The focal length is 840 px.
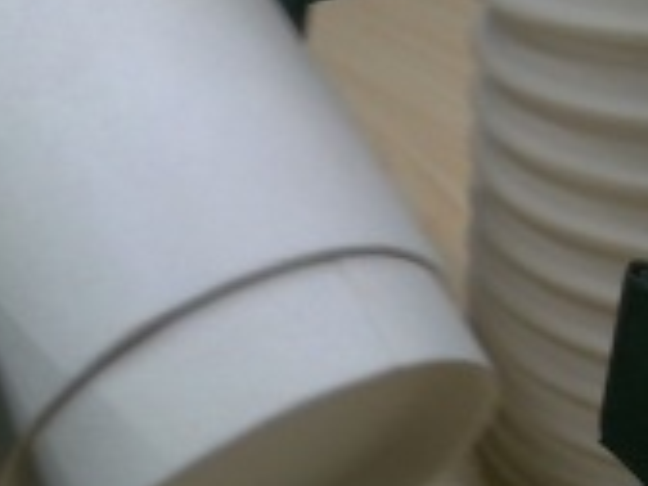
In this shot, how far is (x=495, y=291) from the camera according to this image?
18.1cm

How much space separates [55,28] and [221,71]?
2.3 centimetres

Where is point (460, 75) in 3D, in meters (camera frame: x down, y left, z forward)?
(-0.082, -0.065, 0.425)

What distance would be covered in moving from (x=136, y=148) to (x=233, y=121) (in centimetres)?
1.3

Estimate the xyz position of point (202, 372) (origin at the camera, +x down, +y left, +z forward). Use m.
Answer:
(0.014, 0.013, 0.090)

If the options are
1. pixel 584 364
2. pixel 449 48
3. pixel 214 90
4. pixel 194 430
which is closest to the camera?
pixel 194 430

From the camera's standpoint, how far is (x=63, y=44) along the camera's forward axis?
0.357 ft

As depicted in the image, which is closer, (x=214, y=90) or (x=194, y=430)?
(x=194, y=430)

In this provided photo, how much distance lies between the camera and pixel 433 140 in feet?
1.200

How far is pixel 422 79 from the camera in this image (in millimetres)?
426

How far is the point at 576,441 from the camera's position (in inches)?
6.89

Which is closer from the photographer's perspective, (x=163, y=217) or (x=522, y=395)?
(x=163, y=217)

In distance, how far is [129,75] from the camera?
0.107 m

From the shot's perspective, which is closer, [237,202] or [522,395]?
[237,202]

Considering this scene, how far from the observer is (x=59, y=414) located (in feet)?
0.308

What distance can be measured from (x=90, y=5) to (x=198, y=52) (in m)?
0.016

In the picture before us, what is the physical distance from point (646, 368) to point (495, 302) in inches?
3.37

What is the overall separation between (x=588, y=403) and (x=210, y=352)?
0.333ft

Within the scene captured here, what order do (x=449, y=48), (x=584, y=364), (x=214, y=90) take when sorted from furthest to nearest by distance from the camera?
(x=449, y=48) → (x=584, y=364) → (x=214, y=90)

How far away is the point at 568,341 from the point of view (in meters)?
0.165

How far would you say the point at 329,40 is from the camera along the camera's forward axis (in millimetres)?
489

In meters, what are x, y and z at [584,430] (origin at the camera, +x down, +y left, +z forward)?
(0.037, -0.050, 0.173)

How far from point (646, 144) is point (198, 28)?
7.3cm
